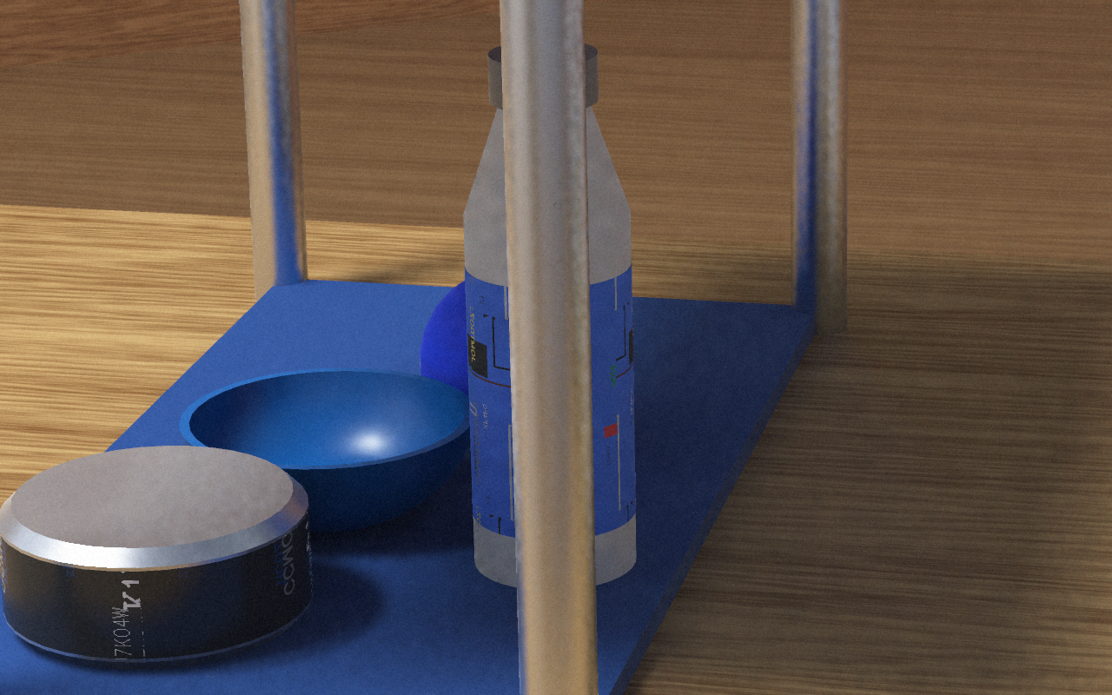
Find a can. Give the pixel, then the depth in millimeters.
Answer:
(155, 557), 929 millimeters

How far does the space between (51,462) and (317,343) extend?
11.9cm

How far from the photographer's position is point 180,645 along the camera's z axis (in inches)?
36.84

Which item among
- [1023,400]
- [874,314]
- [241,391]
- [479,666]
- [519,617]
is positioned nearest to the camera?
[519,617]

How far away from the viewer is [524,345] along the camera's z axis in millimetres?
826

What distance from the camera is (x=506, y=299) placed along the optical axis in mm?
961

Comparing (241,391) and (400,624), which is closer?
(400,624)

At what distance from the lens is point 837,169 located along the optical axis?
119.6cm

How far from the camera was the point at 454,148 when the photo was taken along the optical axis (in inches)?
155.31

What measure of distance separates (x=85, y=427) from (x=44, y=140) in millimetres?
2918

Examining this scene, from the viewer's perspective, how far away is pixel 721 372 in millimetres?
1157

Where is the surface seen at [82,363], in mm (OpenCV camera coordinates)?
(-161, 5, 1202)

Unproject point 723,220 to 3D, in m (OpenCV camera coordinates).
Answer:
(0.173, -0.132, 3.659)

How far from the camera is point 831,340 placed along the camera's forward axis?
3.961 feet

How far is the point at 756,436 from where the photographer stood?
111.2 cm

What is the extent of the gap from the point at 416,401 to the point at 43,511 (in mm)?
152

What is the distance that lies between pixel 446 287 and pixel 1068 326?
218 millimetres

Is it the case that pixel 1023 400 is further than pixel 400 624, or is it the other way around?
pixel 1023 400
